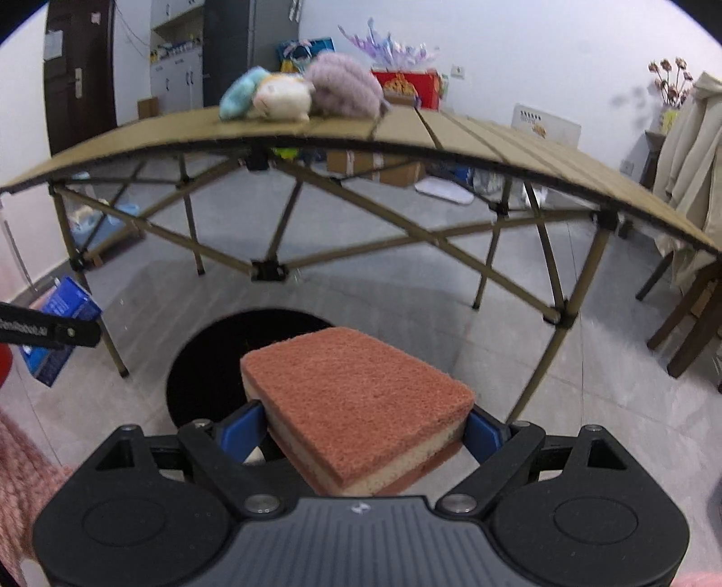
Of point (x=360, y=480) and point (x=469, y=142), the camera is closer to point (x=360, y=480).
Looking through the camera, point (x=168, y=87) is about 223.2 centimeters away.
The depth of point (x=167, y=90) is 225.6 centimeters.
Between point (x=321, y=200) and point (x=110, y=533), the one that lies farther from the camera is point (x=321, y=200).
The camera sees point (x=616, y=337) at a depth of 86.6 centimeters.
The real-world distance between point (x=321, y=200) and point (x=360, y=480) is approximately 150.5 centimeters.
